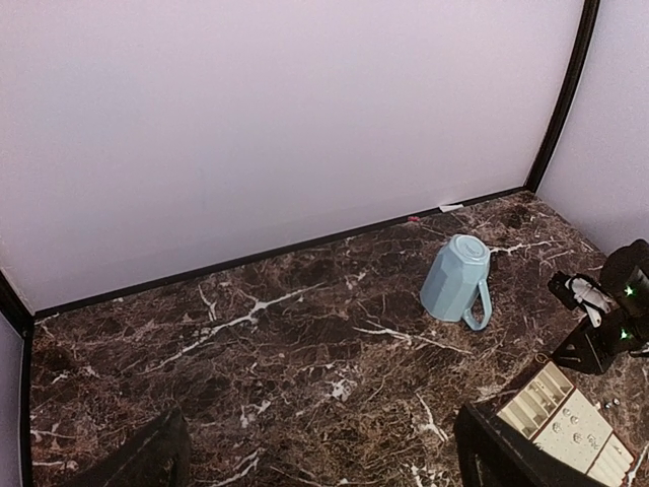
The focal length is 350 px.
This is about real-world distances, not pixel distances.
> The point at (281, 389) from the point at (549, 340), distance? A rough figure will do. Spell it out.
Forty-one centimetres.
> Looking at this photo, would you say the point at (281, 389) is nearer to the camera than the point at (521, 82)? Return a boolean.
True
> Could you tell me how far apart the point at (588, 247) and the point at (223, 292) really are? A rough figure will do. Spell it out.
Seventy-eight centimetres.
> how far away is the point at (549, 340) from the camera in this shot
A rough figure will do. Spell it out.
Forty-five centimetres.
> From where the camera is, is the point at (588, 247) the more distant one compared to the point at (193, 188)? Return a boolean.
True
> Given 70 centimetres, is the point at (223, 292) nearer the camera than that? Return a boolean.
True
